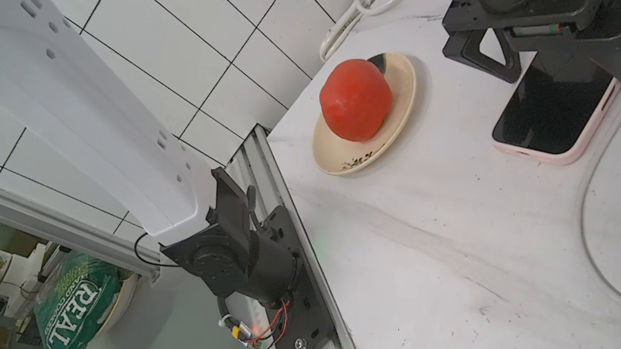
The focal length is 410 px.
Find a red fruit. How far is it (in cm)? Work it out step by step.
Pixel: (356, 92)
Edges: (325, 82), (385, 117)
Size in pixels = √((385 − 325)² + (117 − 82)²) = 69 px
True size ≈ 7.3 cm
Distance from the camera = focal length × true size ÷ size in pixels = 410 × 7.3 ÷ 69 = 43.4 cm
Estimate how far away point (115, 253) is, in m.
0.691
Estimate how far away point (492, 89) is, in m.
0.381
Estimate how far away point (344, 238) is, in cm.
44.2
